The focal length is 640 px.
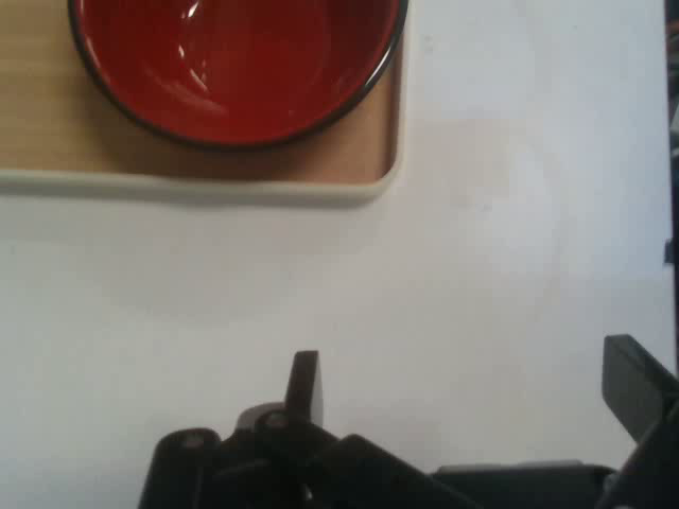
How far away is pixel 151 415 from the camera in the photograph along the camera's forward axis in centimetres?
33.2

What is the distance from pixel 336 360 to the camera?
0.34 metres

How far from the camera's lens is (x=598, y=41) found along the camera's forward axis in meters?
0.35

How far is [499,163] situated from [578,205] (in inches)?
1.85

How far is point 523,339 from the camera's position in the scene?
33.5cm

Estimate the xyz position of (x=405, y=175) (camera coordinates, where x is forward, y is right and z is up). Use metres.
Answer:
(0.345, 0.035, 0.042)

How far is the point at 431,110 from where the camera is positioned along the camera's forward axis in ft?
1.15

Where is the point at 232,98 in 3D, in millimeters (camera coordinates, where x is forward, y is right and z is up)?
(343, -57, 83)

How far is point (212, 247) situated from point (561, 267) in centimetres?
18.5

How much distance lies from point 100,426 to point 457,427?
0.601 ft

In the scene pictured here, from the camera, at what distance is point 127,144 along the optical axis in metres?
0.35

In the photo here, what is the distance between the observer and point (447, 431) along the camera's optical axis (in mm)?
331

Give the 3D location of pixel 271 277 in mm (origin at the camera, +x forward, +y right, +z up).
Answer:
(340, -37, -13)

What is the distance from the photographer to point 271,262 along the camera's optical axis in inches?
13.41

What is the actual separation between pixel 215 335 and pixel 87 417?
0.251ft

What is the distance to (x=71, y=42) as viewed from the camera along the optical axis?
0.35m

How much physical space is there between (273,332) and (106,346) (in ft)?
0.28

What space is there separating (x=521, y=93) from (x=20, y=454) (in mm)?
323
